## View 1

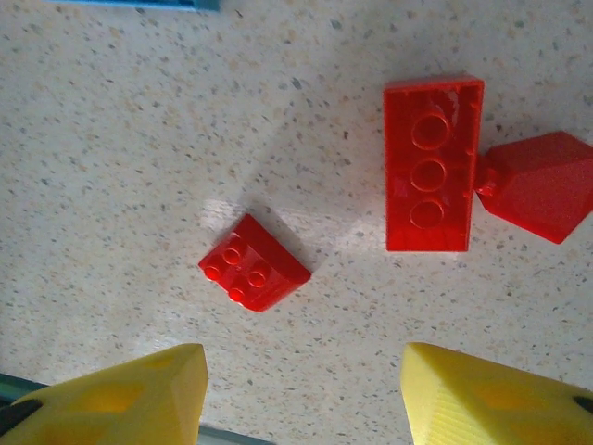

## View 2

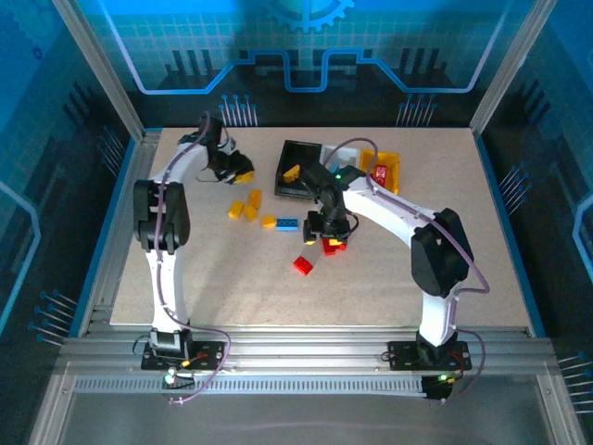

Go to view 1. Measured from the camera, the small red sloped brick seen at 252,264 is 17 cm away.
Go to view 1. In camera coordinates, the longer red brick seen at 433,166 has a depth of 13 cm.
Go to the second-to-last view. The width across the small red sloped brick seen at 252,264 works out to 4 cm.
